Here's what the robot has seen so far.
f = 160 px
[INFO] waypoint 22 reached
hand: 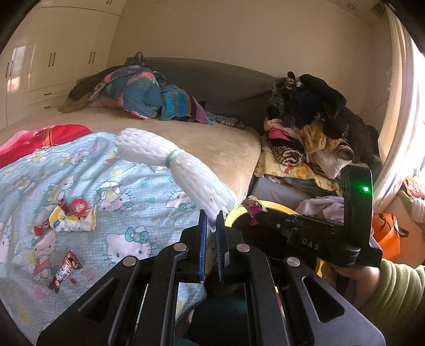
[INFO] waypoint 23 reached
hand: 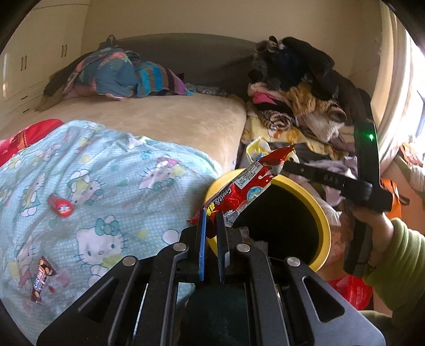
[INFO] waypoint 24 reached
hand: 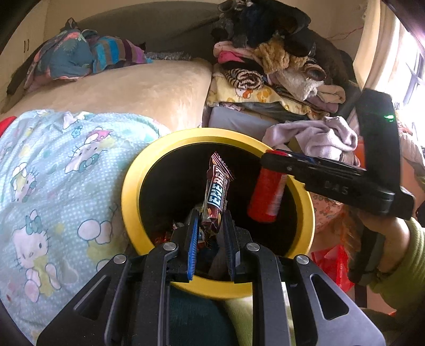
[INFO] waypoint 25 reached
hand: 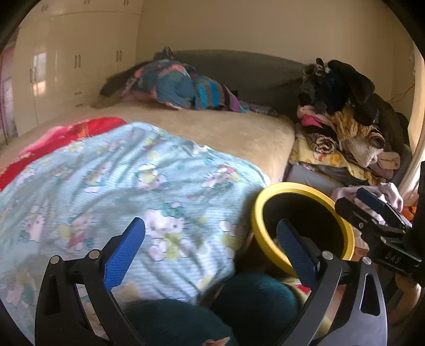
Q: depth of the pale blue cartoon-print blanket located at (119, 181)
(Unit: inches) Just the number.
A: 14.6
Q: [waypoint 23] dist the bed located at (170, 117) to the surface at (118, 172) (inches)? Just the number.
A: 17.4
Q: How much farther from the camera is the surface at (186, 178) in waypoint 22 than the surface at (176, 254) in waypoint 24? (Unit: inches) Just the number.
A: 2.3
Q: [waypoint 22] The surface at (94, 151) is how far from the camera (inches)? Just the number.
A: 18.2
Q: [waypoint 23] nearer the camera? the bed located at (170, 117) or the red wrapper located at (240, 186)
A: red wrapper
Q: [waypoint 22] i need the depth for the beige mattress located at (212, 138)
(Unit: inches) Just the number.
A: 36.5
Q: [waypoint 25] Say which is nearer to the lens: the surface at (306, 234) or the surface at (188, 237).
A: surface at (188, 237)
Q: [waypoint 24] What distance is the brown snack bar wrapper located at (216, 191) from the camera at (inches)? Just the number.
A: 5.0
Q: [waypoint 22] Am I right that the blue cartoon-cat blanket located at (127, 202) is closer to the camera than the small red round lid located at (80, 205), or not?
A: No
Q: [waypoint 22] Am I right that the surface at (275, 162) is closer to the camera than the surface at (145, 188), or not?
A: No
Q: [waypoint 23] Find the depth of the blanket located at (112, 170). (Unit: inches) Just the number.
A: 12.2
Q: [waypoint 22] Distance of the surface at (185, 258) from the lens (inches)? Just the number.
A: 2.9
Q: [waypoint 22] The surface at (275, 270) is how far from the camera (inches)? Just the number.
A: 2.6
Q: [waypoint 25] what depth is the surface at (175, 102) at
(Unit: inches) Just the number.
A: 40.0
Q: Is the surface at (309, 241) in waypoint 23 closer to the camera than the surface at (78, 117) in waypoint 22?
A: Yes
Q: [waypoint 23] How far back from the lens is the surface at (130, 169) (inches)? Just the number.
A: 12.7
